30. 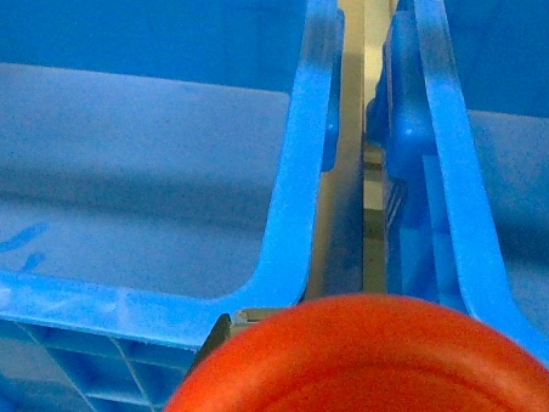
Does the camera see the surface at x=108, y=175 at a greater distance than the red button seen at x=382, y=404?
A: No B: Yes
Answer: B
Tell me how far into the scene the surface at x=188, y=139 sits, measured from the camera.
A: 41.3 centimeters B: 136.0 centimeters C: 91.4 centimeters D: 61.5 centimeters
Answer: A
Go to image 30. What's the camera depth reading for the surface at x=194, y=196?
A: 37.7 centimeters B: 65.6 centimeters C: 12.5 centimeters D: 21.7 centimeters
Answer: A
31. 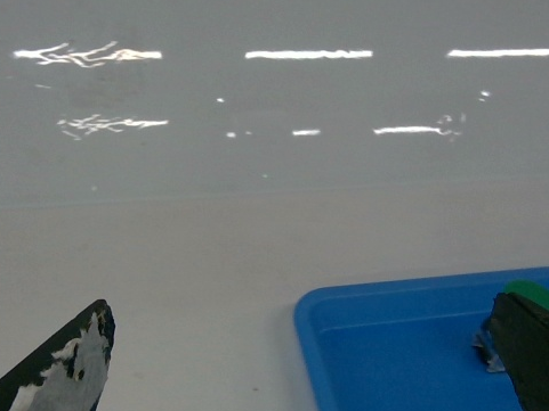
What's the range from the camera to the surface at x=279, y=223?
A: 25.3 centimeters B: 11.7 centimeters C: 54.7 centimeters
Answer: C
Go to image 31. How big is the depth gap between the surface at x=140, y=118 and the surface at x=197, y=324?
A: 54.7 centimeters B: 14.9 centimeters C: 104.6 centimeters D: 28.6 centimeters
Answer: B
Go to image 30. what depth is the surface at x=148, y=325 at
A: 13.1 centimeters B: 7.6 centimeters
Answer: A
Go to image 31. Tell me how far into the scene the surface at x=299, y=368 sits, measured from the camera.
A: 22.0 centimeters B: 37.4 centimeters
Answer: B
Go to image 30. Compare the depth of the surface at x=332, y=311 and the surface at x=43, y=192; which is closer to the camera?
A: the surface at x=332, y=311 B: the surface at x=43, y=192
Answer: A
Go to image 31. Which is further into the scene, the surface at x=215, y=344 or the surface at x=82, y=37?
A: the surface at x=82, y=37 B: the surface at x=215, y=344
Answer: A
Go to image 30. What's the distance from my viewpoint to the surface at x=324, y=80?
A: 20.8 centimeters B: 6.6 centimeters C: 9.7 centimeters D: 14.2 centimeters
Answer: A
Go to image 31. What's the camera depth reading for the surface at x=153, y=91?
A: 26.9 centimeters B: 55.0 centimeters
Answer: B
